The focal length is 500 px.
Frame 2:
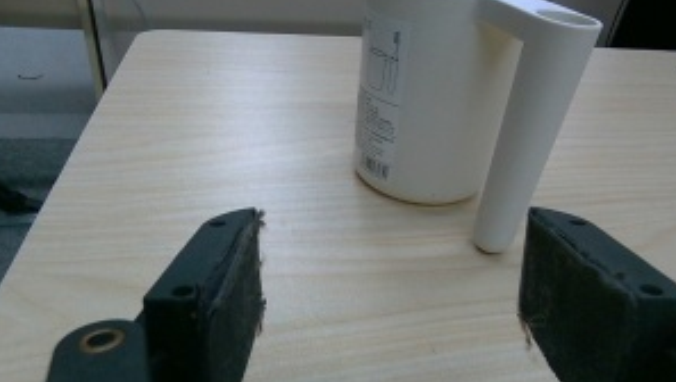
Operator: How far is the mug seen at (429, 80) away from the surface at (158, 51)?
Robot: The mug seen at (429, 80) and the surface at (158, 51) sit about 284mm from each other.
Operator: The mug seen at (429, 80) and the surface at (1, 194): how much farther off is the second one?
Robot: Measured from the camera, the surface at (1, 194) sits behind the mug seen at (429, 80) by 999mm.
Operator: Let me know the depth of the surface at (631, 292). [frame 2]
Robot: Looking through the camera, the surface at (631, 292) is about 68mm away.
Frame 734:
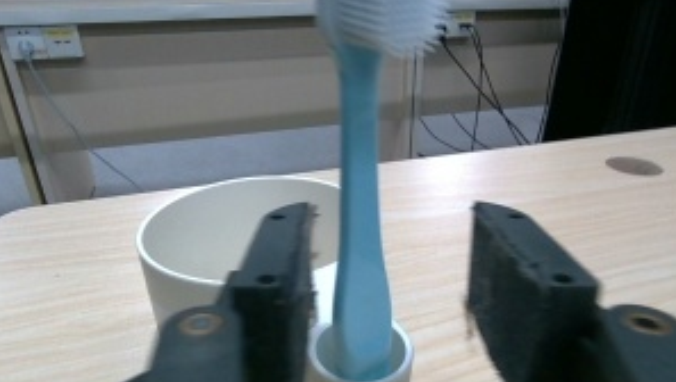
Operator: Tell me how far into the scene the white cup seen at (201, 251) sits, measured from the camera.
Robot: Seen from the camera, the white cup seen at (201, 251) lies at a depth of 186mm.
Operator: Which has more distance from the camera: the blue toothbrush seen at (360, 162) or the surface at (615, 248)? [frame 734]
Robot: Measured from the camera, the farther of the surface at (615, 248) and the blue toothbrush seen at (360, 162) is the surface at (615, 248).
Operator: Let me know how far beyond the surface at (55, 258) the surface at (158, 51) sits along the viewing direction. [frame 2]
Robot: The difference in camera distance, the surface at (158, 51) minus the surface at (55, 258), is 219mm.
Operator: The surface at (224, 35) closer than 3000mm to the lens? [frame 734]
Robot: Yes.
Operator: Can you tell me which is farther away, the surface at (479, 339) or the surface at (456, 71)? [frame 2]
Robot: Of the pair the surface at (479, 339) and the surface at (456, 71), the one farther out is the surface at (456, 71).
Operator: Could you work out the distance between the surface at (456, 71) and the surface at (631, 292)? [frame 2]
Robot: As the crow flies, the surface at (456, 71) to the surface at (631, 292) is 145mm.
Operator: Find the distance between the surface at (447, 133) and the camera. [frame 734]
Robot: Seen from the camera, the surface at (447, 133) lies at a depth of 1750mm.
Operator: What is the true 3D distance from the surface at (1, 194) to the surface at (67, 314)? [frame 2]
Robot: The vector from the surface at (1, 194) to the surface at (67, 314) has a length of 1260mm.
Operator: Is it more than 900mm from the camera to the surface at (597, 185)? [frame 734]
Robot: No.
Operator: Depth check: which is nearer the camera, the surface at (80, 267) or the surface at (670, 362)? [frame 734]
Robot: In the depth comparison of the surface at (80, 267) and the surface at (670, 362), the closer one is the surface at (670, 362).
